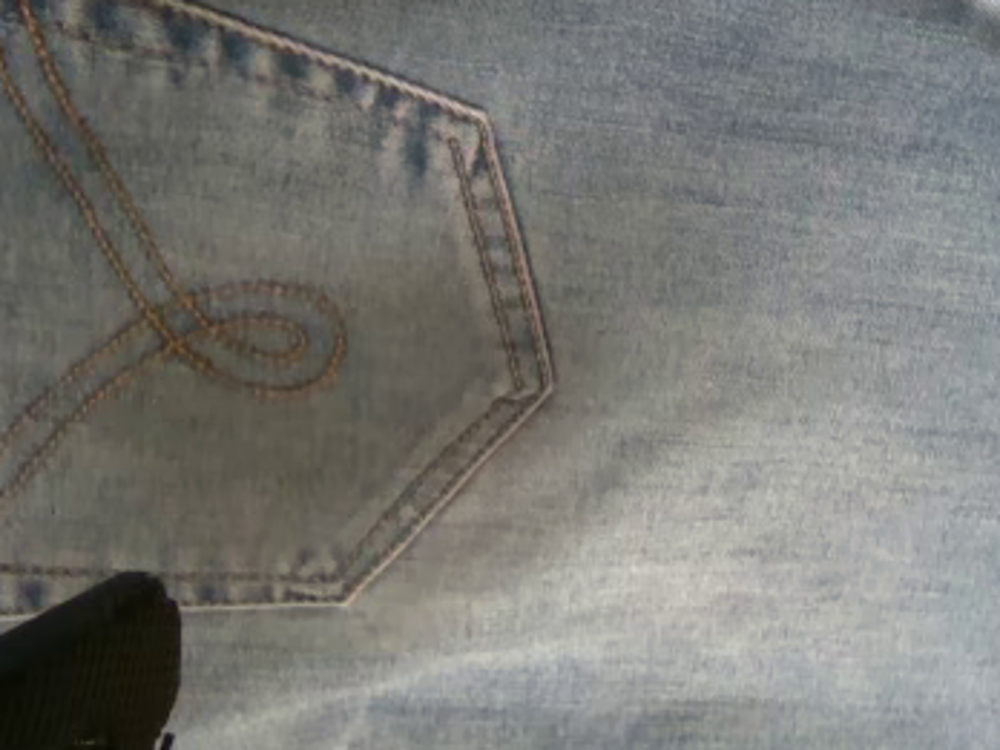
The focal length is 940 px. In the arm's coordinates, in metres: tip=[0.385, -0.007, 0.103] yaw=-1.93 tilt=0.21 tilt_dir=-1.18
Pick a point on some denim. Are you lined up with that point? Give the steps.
Denim: pixel (435, 225)
Spot straight below the gripper: (544, 294)
Error right in the image ~ -0.022 m
Error up in the image ~ 0.016 m
Image right, in the arm's axes = (cos(yaw), sin(yaw)) = (cos(-1.93), sin(-1.93)) = (-0.352, -0.936)
Image up, in the arm's axes = (-sin(yaw), cos(yaw)) = (0.936, -0.352)
Move = error right * image right + error up * image up = -0.022 * (-0.352, -0.936) + 0.016 * (0.936, -0.352) = (0.023, 0.015) m
Goal = tip + move = (0.385, -0.007) + (0.023, 0.015) = (0.408, 0.008) m
Length of the move = sqrt(0.023**2 + 0.015**2) = 0.027 m
Lined up (within 0.02 m)? 0.027 >= 0.02, so no
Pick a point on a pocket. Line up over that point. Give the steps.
Pocket: pixel (127, 334)
Spot straight below the gripper: (544, 294)
Error right in the image ~ -0.086 m
Error up in the image ~ -0.005 m
Image right, in the arm's axes = (cos(yaw), sin(yaw)) = (cos(-1.93), sin(-1.93)) = (-0.352, -0.936)
Image up, in the arm's axes = (-sin(yaw), cos(yaw)) = (0.936, -0.352)
Move = error right * image right + error up * image up = -0.086 * (-0.352, -0.936) + (-0.005) * (0.936, -0.352) = (0.026, 0.082) m
Goal = tip + move = (0.385, -0.007) + (0.026, 0.082) = (0.411, 0.075) m
Length of the move = sqrt(0.026**2 + 0.082**2) = 0.086 m
Lined up before the move (within 0.02 m)? 0.086 >= 0.02, so no
